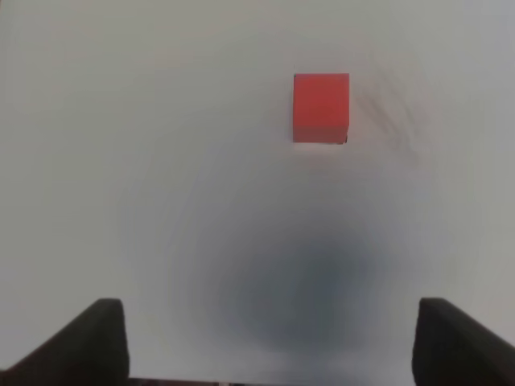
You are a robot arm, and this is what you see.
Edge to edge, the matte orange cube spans 1.5 inches.
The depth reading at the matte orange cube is 13.7 inches.
